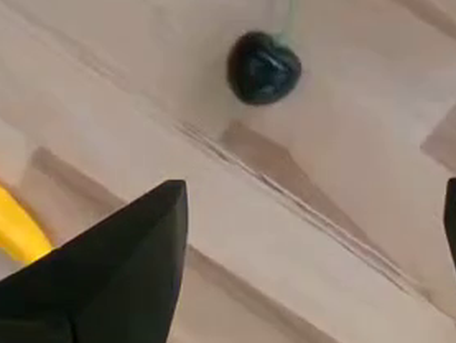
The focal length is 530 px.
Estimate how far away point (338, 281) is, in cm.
22.5
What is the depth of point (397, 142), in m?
0.207
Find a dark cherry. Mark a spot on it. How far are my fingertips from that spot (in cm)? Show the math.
Where the fingertips would meet: pixel (324, 200), depth ≈ 10.9 cm
Dark cherry: pixel (264, 60), depth ≈ 17.9 cm
Forward = object depth - fingertip depth = 17.9 - 10.9 = 7.0 cm
Right of the fingertips ≈ -1.3 cm
Down from the fingertips ≈ -3.5 cm
Straight-line distance = √(forward² + right² + down²) = √(7.0² + (-1.3)² + (-3.5)²) = 7.9 cm
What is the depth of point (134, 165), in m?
0.213
